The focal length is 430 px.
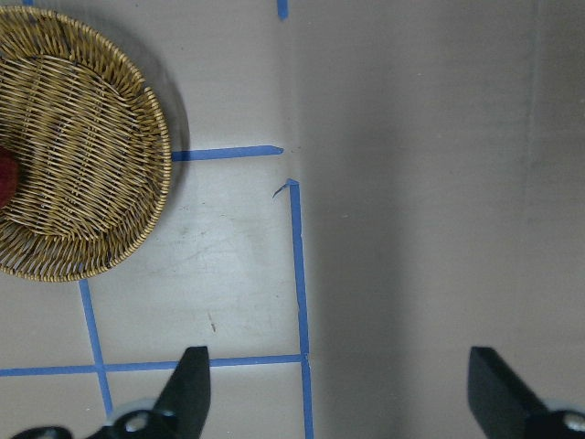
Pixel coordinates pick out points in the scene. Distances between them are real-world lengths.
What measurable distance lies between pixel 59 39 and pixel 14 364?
36.9 centimetres

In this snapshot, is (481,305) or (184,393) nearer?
(184,393)

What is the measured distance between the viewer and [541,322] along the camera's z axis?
1.575ft

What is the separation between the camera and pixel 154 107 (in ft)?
1.263

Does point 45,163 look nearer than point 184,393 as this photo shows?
No

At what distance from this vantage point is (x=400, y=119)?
1.387 feet

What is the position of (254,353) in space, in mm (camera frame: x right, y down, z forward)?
(-53, 153, 489)

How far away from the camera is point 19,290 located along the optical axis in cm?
47.0

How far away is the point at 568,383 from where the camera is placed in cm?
50.0

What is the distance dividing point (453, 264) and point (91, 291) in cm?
39.8

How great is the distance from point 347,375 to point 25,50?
0.471 metres

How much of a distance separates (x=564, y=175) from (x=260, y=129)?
0.314 meters

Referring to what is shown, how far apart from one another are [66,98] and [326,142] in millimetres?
257

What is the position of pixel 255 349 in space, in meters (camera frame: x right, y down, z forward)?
(-0.052, 0.149, 0.488)

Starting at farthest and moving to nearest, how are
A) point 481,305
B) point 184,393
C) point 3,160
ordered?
1. point 481,305
2. point 3,160
3. point 184,393

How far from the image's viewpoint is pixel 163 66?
410 millimetres

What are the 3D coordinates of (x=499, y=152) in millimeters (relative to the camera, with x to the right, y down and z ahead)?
(201, -68, 431)

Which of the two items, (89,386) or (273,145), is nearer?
(273,145)

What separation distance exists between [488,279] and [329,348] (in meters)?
0.192

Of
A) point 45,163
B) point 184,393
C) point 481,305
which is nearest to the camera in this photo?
point 184,393

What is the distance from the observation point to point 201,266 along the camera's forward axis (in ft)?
1.518

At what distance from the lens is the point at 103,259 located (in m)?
0.428

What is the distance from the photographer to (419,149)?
430 mm
